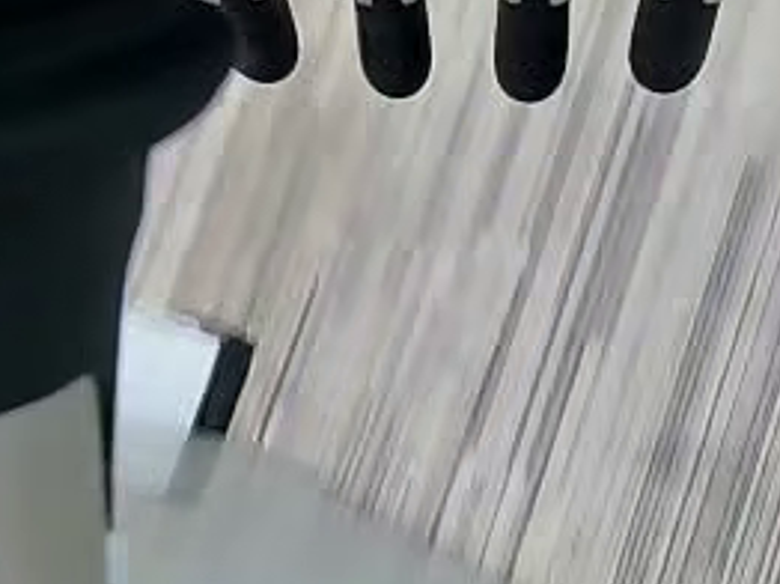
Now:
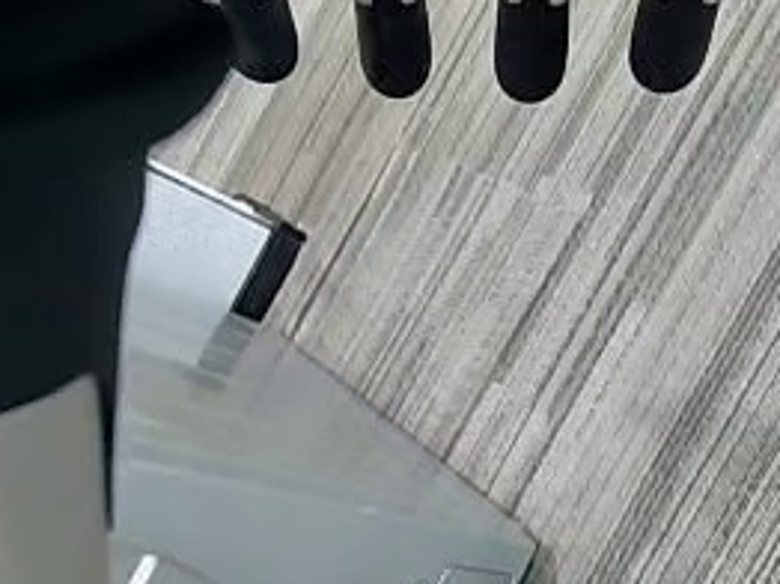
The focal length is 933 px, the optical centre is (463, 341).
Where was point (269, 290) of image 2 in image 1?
[228, 401]
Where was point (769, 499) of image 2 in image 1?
[757, 516]
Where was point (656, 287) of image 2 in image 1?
[608, 325]
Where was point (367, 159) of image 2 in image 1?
[305, 255]
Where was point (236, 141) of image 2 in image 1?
[176, 261]
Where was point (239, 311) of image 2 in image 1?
[203, 426]
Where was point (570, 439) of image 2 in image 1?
[552, 495]
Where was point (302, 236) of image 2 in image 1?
[251, 343]
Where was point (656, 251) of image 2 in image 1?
[598, 291]
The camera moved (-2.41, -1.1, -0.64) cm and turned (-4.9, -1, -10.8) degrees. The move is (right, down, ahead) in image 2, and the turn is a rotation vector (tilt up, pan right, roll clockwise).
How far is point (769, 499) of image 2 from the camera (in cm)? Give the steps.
In image 1: (757, 516)
Lens distortion: small
Without the rotation = (757, 516) rotated by (4.9, 1, 10.8) degrees = (740, 488)
Shift in x = 740 − 769 = -29 px
Pixels from centre = 740 − 463 = 277 px
Depth = (focal length × move right − pixels from centre × move ahead) ÷ shift = (933 × (-2.41) − 277 × (-0.64)) ÷ (-29) = (-2248.53 − (-177.28)) ÷ (-29) = -2071.25 ÷ (-29) = 71.4 cm
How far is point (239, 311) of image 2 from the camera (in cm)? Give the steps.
In image 1: (203, 426)
Lens distortion: small
Without the rotation = (203, 426) rotated by (4.9, 1, 10.8) degrees = (217, 298)
Shift in x = 217 − 239 = -22 px
Pixels from centre = 217 − 463 = -246 px
Depth = (focal length × move right − pixels from centre × move ahead) ÷ shift = (933 × (-2.41) − (-246) × (-0.64)) ÷ (-22) = (-2248.53 − 157.44) ÷ (-22) = -2405.97 ÷ (-22) = 109.4 cm
